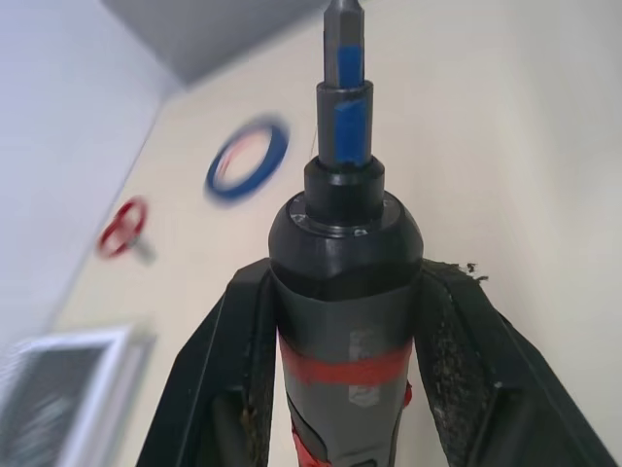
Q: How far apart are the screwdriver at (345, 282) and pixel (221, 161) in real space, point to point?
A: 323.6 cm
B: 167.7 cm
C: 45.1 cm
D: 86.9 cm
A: C
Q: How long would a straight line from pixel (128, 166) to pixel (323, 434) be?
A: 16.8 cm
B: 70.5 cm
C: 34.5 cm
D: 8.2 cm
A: B
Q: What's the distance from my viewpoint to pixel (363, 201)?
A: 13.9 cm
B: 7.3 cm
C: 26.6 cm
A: B
